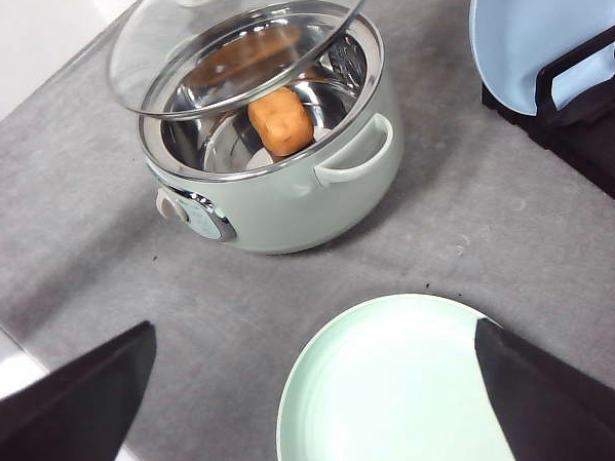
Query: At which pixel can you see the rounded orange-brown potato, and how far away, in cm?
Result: 281,120, 44 cm
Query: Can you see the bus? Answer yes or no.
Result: no
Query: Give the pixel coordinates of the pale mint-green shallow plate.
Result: 389,399
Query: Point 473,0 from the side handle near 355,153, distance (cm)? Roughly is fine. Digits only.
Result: 17
